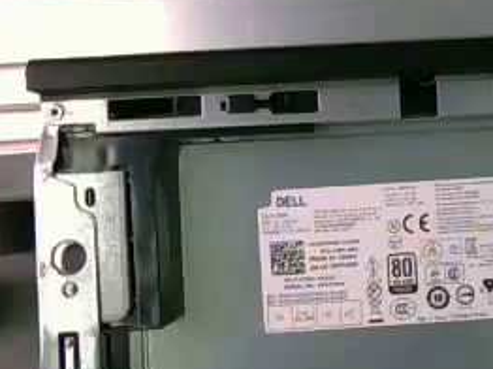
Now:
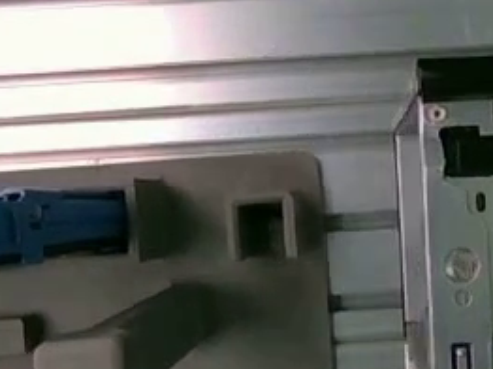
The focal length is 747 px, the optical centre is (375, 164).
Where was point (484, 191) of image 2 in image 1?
[94, 186]
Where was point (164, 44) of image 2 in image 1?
out of view
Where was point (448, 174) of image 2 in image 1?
[57, 170]
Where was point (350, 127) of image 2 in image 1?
hidden
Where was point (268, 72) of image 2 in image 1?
hidden
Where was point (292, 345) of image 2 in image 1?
hidden
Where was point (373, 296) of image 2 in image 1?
hidden
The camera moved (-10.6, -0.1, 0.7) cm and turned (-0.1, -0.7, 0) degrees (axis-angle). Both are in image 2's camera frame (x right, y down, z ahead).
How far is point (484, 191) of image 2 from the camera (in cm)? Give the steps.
Match in image 1: (94, 186)
Lens distortion: small
With the camera's turn undone = (94, 186) rotated by (0.1, 0.7, 0) degrees = (104, 185)
Parallax in x = 104 - 484 = -380 px
Pixels from centre = 104 - 375 = -271 px
Depth = (focal length · move right - pixels from centre · move ahead) / parallax = (747 · (-10.6) - (-271) · 0.7) / (-380) = (-7918.2 - (-189.7)) / (-380) = -7728.5 / (-380) = 20.3 cm
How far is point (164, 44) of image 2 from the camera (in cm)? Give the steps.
Match in image 1: out of view, so can't triangulate
Depth ≈ 37.3 cm
